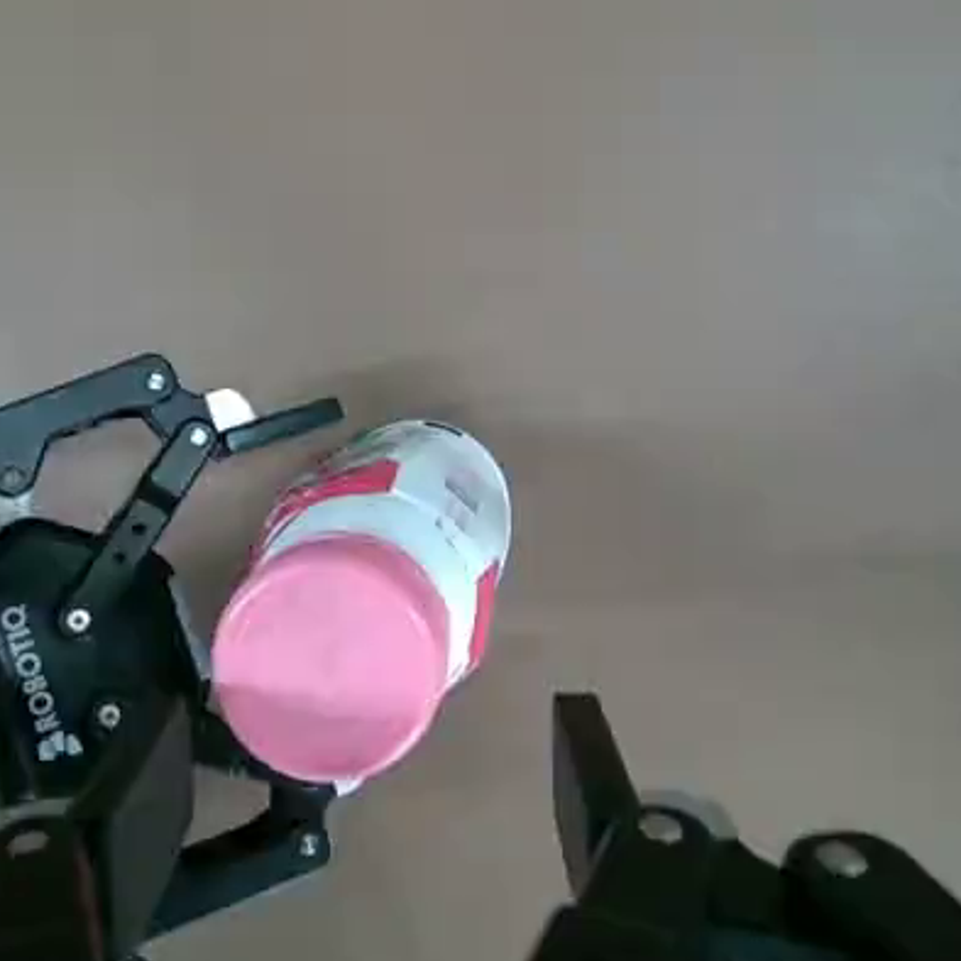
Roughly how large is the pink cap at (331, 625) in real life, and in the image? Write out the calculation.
Physical size: about 4.0 cm
Opposite edges: (331, 536), (331, 781)
Size in pixels = 781 - 536 = 245 px
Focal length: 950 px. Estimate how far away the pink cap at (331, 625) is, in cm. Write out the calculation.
Distance from the camera = focal length * physical size / size in pixels = 950 * 4.0 / 245 = 15.5 cm
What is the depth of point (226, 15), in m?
0.356
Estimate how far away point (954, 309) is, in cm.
34.0
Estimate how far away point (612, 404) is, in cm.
35.0
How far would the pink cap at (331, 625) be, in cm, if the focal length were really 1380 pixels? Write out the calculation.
Distance from the camera = focal length * physical size / size in pixels = 1380 * 4.0 / 245 = 22.5 cm
